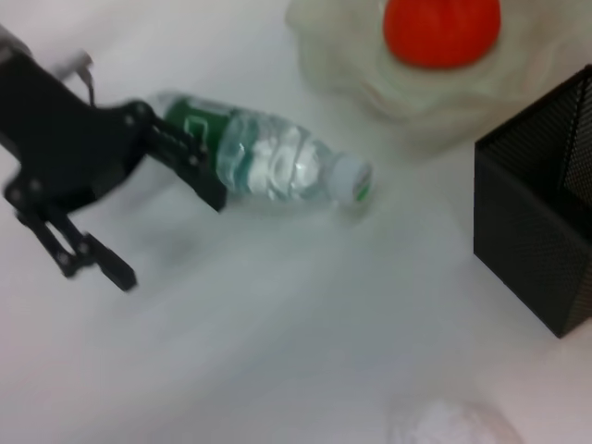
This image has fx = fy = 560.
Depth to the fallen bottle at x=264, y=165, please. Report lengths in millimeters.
372
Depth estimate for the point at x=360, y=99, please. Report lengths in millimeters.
443
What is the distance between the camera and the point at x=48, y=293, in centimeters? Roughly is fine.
42
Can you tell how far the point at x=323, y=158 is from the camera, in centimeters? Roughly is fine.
37
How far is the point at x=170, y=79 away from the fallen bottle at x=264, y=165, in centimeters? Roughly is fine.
19
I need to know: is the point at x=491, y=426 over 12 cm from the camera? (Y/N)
Y
